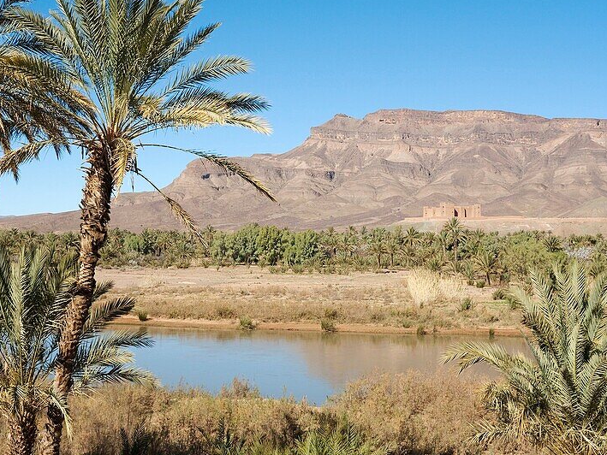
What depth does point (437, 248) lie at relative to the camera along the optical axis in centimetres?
6710

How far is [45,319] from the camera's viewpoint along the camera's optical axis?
30.2 ft

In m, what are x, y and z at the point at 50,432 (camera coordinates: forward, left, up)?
(9.23, 3.38, -2.74)

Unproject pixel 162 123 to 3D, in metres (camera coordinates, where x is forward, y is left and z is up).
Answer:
(9.49, 1.92, 1.42)

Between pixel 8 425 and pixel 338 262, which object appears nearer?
pixel 8 425

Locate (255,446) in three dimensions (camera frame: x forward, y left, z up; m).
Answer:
(11.09, 0.76, -3.45)

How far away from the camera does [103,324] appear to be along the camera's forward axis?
1000 centimetres

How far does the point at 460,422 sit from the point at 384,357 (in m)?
13.9

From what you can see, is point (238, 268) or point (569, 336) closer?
point (569, 336)

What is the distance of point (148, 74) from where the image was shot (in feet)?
31.7

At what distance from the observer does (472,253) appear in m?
61.2

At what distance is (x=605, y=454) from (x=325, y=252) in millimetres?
69480

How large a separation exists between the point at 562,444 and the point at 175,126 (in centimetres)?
724

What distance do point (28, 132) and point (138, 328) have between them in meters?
25.5

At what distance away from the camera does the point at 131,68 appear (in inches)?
365

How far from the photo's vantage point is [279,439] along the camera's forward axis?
1343 centimetres

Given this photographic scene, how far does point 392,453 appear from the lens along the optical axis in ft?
41.5

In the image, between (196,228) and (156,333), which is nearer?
(196,228)

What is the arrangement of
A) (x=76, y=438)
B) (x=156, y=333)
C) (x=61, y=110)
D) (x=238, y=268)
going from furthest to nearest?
1. (x=238, y=268)
2. (x=156, y=333)
3. (x=76, y=438)
4. (x=61, y=110)

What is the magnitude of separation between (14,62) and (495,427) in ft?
27.8

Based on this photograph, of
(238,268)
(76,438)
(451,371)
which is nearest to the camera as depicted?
(76,438)

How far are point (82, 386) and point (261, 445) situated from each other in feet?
11.0

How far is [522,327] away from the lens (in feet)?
41.0
